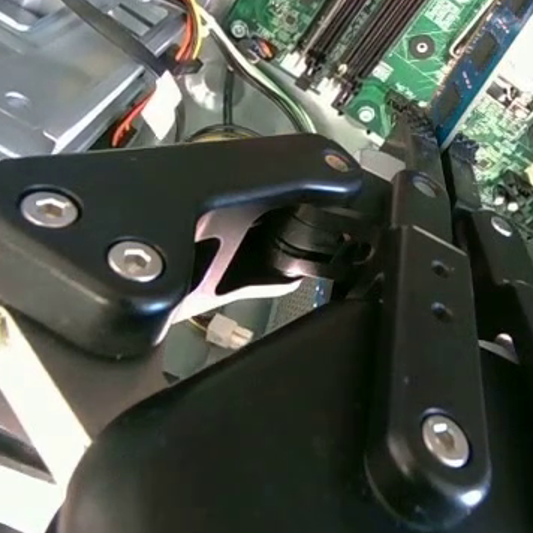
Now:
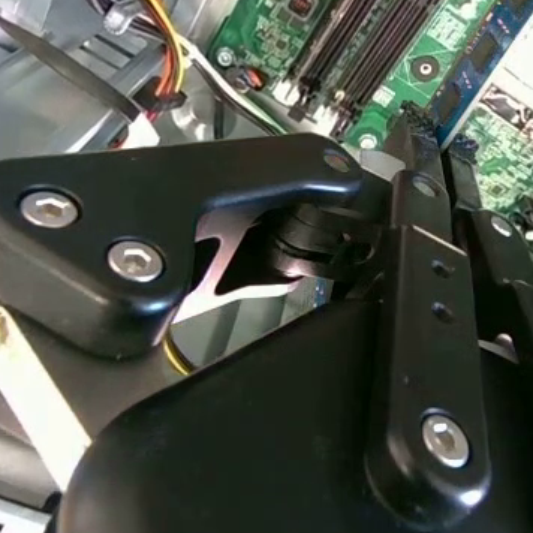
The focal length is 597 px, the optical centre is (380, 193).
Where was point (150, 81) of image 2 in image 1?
[171, 47]
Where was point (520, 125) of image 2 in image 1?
[506, 102]
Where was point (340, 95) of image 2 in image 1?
[343, 68]
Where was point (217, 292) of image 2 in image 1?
on the gripper
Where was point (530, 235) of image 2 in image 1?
[512, 207]
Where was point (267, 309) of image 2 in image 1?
hidden
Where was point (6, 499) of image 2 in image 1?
hidden
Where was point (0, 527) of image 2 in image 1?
hidden
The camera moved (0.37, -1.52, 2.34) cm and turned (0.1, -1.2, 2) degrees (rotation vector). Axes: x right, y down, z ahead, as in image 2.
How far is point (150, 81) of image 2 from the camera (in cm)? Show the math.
Match in image 1: (171, 47)
Lens distortion: small
Corrected for the turn = (171, 47) rotated by (-0.1, 1.2, -2) degrees = (180, 56)
Parallax in x = 180 - 150 = 30 px
Pixels from centre = 180 - 380 = -200 px
Depth = (focal length * move right - pixels from centre * move ahead) / parallax = (597 * 0.37 - (-200) * 2.34) / 30 = (220.89 - (-468)) / 30 = 688.89 / 30 = 23.0 cm
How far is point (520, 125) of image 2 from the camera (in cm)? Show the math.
Match in image 1: (506, 102)
Lens distortion: small
Corrected for the turn = (506, 102) rotated by (-0.1, 1.2, -2) degrees = (516, 98)
Parallax in y = 98 - 125 = -27 px
Pixels from centre = 98 - 193 = -95 px
Depth = (focal length * move down - pixels from centre * move ahead) / parallax = (597 * (-1.52) - (-95) * 2.34) / (-27) = (-907.44 - (-222.3)) / (-27) = -685.14 / (-27) = 25.4 cm
